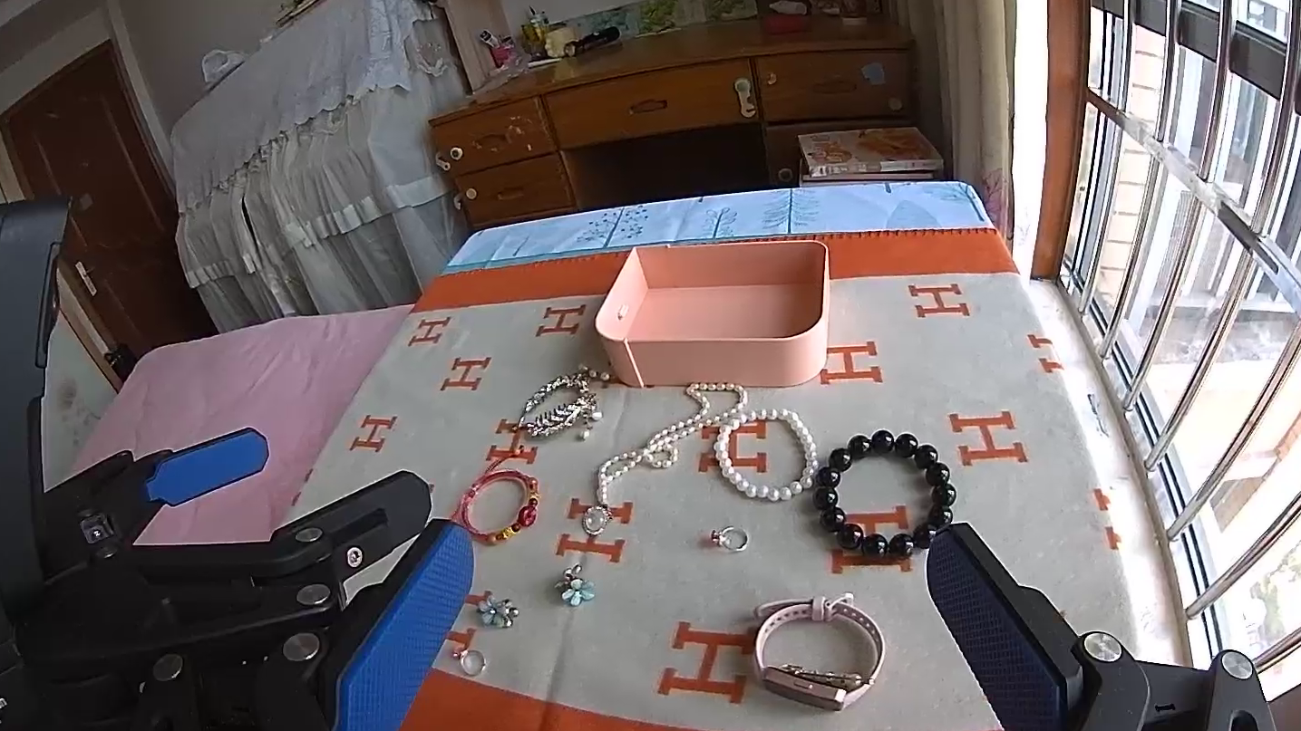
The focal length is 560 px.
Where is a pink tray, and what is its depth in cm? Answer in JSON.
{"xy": [738, 312], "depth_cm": 48.0}
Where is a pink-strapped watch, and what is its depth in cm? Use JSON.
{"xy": [829, 691], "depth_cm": 23.5}
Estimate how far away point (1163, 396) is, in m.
0.669
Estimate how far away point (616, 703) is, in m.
0.264
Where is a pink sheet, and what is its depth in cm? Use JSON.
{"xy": [285, 380], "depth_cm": 82.1}
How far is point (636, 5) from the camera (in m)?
1.438
